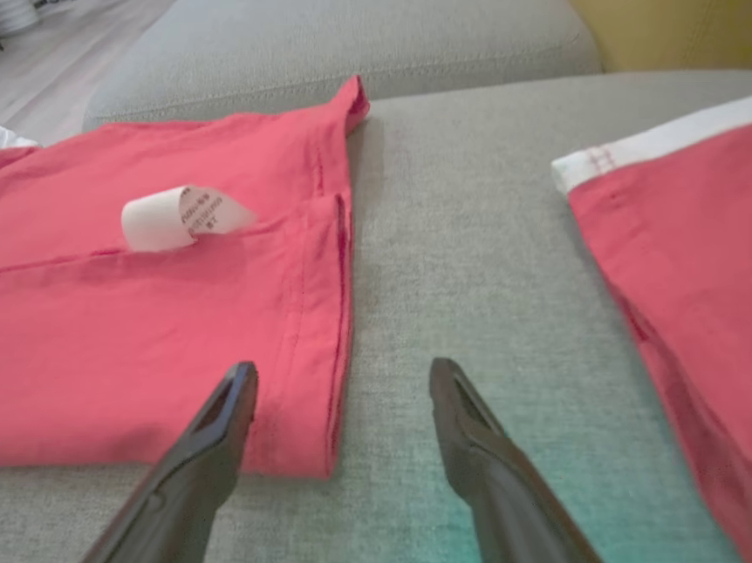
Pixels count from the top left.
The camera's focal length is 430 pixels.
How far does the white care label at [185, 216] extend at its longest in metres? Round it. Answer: 0.04 metres
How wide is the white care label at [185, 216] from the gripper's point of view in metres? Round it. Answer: 0.02 metres
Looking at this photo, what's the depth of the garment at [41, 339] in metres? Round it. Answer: 0.15 metres
